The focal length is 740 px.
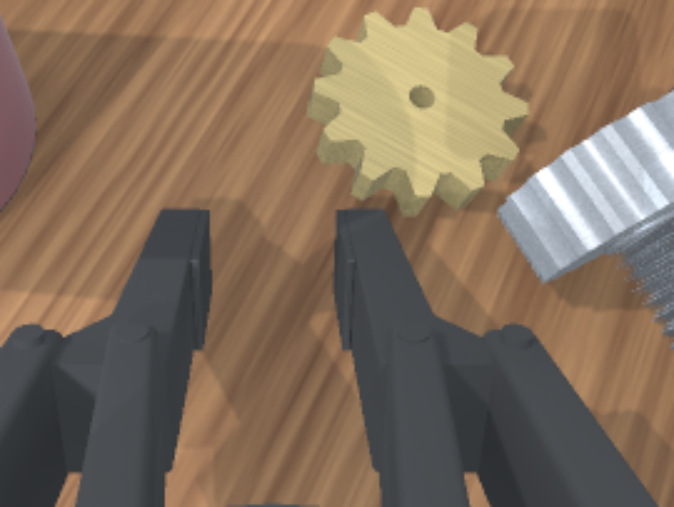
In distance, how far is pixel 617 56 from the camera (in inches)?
8.15

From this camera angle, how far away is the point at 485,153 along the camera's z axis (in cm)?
17.5

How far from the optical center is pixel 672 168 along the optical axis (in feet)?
0.46

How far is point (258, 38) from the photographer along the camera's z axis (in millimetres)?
189

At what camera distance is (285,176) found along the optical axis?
0.18 metres

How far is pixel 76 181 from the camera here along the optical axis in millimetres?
168

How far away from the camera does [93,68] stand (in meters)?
0.18
